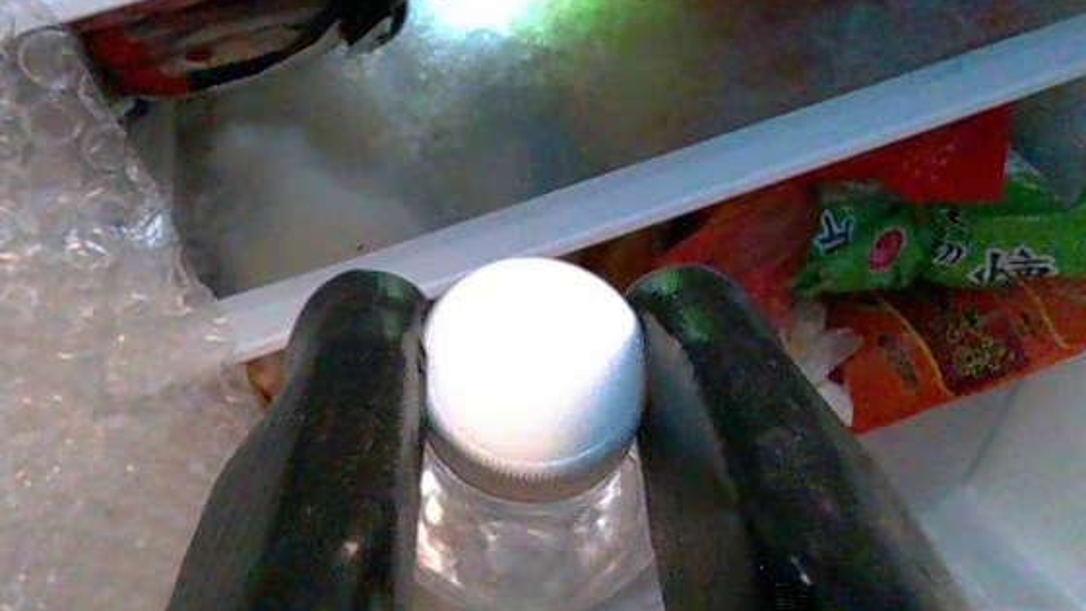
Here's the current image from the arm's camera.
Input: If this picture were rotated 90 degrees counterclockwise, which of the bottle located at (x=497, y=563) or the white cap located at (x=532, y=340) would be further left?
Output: The white cap.
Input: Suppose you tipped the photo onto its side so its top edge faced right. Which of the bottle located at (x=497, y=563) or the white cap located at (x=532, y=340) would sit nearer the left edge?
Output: The bottle.
